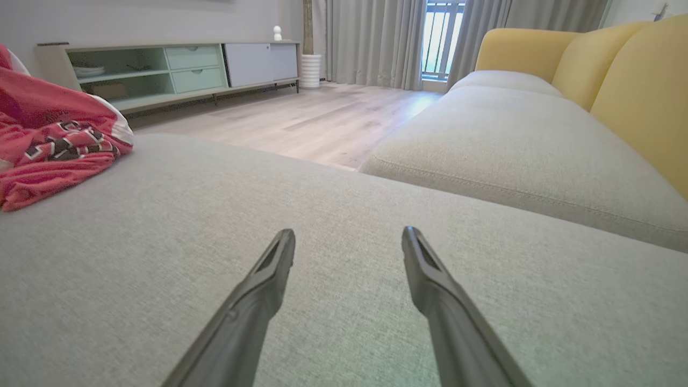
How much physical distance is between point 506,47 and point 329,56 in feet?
7.72

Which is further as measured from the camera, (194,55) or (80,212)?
(194,55)

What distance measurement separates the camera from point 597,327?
0.15 m

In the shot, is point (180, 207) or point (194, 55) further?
point (194, 55)

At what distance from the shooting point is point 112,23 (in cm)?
164.3

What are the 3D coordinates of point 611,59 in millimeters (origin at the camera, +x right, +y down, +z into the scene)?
(1104, -641, 1026)

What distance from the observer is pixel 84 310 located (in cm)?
15.3

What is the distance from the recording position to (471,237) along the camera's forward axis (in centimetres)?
22.1

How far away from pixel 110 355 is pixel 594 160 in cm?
66.5

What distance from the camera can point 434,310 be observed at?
0.07 meters

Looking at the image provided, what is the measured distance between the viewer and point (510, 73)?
72.23 inches

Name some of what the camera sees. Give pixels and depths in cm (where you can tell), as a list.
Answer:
- pale low cabinet (178, 66): 177.4 cm
- yellow-backed sofa (580, 107)
- garment (59, 140): 28.2 cm

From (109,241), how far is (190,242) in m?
0.07

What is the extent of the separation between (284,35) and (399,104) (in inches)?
61.29

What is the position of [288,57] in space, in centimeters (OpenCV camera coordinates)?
(-55.8, -156.7, 262.2)

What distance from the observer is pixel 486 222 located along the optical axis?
9.68 inches

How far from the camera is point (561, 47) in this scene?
6.114 ft
